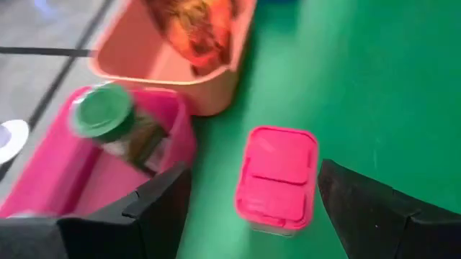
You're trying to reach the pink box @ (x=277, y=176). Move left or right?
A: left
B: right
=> B
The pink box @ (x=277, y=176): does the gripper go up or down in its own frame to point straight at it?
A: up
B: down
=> B
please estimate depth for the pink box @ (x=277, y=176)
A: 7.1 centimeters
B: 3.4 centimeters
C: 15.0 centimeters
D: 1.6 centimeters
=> C
